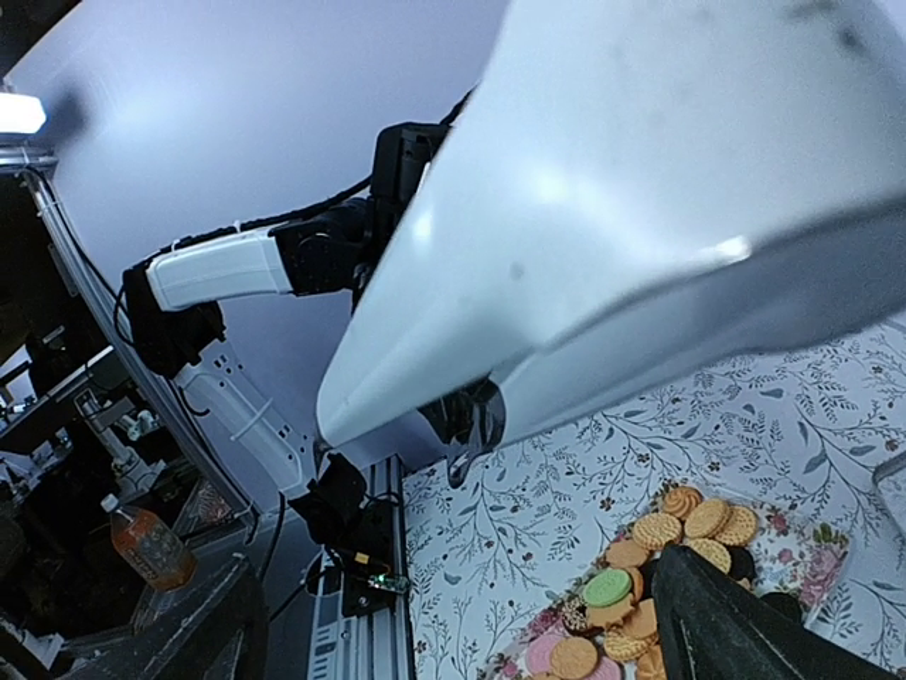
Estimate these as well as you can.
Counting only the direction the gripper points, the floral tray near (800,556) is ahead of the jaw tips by 14.0 centimetres.
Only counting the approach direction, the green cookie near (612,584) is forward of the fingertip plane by 17.8 centimetres.
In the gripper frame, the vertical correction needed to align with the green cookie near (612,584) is 26.2 centimetres down.
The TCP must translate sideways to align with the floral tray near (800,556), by 29.7 centimetres right.
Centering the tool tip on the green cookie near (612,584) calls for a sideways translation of 13.6 centimetres right.
